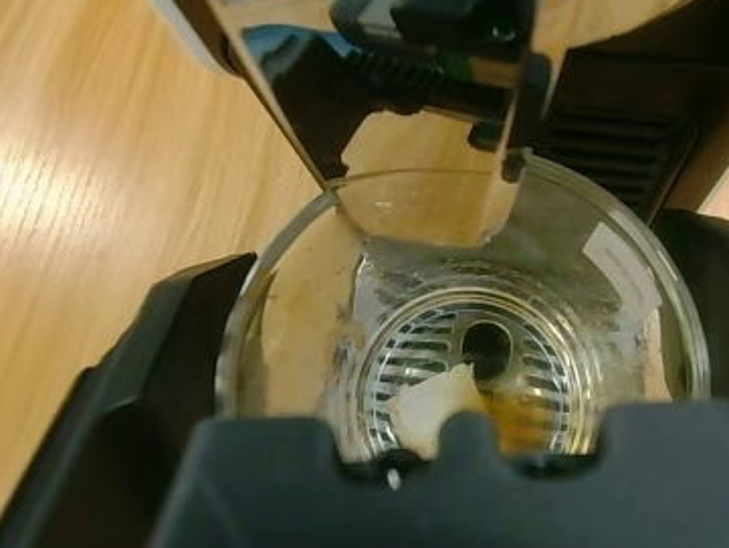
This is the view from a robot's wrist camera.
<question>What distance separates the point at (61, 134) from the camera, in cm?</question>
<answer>26.8</answer>
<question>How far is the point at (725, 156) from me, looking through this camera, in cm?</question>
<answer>9.4</answer>
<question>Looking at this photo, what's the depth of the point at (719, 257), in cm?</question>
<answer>9.3</answer>
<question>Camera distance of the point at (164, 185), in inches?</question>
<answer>9.8</answer>
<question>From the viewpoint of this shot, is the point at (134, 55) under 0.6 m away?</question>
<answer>yes</answer>
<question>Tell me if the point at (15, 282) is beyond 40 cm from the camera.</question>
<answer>no</answer>
